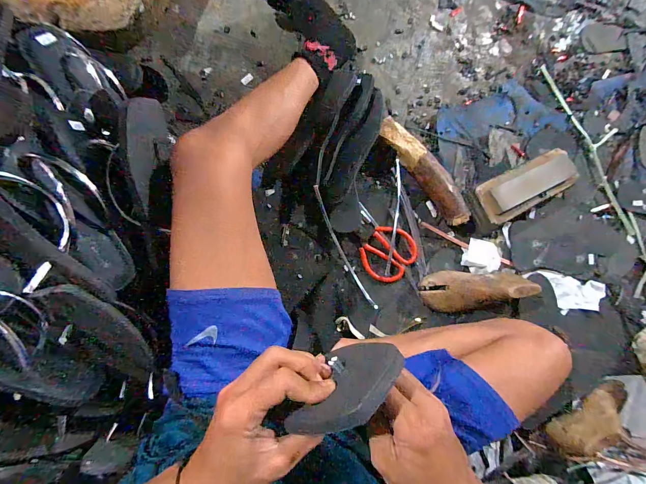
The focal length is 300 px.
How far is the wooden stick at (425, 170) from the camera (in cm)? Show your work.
Edge pixels: (385, 117), (466, 222)
Real size ≈ 27.1 cm
Size in pixels = sqrt((466 - 385)^2 + (222 - 117)^2) = 133 px
Depth = focal length * real size / size in pixels = 300 * 27.1 / 133 = 61.1 cm
